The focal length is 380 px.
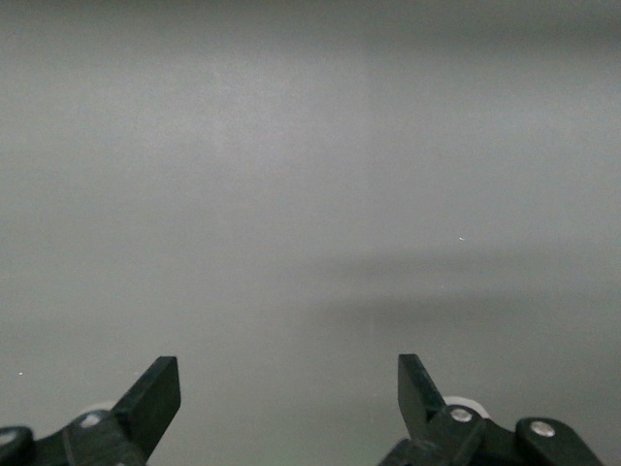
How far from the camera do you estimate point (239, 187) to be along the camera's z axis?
550 millimetres

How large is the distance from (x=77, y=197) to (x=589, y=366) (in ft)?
2.74

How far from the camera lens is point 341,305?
1.899 ft

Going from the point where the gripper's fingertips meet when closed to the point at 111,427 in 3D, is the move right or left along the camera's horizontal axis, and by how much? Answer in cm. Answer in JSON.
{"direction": "left", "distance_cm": 4.6}

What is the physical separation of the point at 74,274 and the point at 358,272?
435 mm

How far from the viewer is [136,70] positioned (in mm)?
523

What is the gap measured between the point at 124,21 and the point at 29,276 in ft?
1.32

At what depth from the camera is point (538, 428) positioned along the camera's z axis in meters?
0.10

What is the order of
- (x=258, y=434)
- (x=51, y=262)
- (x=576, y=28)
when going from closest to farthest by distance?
1. (x=576, y=28)
2. (x=51, y=262)
3. (x=258, y=434)

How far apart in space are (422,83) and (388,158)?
11.4 cm

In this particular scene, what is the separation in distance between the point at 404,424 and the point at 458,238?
0.32 m

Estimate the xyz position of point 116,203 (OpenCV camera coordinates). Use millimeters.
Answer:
(-291, -50, 553)

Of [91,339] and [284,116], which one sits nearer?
[284,116]

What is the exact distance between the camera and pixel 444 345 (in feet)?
1.93

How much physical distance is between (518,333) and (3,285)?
804 millimetres

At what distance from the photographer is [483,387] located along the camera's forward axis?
0.60m

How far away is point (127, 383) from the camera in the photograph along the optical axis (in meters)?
0.60

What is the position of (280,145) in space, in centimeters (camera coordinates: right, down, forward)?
(-4.7, -13.2, 53.9)

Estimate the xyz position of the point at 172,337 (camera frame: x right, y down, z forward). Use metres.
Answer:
(-0.222, 0.157, 0.588)

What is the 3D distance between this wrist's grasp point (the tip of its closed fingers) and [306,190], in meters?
0.41

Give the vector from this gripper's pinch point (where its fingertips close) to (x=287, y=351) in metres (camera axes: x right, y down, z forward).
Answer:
(-0.030, 0.118, 0.427)

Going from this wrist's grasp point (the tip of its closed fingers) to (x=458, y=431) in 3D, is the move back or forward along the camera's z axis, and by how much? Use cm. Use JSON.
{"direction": "back", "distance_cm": 6.6}

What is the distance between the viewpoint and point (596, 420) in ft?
2.00

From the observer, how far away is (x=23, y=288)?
576 mm

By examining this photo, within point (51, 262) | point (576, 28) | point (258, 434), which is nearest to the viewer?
point (576, 28)

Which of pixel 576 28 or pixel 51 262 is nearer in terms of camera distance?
pixel 576 28

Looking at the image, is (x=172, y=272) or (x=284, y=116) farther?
(x=172, y=272)
